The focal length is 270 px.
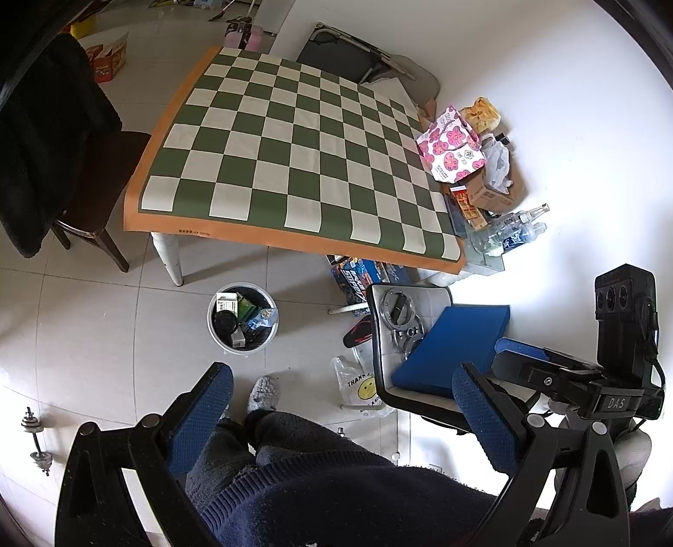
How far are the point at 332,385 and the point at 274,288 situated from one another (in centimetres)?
54.8

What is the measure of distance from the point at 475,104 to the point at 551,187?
0.403m

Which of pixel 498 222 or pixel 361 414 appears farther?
pixel 361 414

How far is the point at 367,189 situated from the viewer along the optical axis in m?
0.609

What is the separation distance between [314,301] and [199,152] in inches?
37.93

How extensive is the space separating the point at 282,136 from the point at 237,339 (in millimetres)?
655

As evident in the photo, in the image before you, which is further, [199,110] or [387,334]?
[387,334]

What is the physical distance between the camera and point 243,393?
3.328 ft

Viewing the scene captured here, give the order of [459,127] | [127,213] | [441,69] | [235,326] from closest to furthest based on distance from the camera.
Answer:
1. [127,213]
2. [459,127]
3. [235,326]
4. [441,69]

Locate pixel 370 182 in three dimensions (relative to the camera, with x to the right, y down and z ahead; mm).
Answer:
(83, -222, 622)

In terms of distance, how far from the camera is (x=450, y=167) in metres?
0.728

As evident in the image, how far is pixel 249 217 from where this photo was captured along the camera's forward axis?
1.497ft

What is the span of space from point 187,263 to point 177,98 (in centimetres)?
77.6

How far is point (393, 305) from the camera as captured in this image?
946 millimetres

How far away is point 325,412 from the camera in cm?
115.2

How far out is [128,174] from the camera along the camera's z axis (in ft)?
2.004

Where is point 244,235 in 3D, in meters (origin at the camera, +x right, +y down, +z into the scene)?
(-0.171, -0.071, 0.472)

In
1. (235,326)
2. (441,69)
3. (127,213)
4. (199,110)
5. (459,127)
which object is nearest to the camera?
(127,213)

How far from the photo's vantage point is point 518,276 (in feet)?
2.620

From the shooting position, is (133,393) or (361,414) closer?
(133,393)

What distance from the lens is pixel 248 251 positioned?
1.224 m

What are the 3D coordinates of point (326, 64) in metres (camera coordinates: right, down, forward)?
(-0.060, -1.119, 1.104)

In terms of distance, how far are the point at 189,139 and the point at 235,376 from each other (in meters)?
0.935
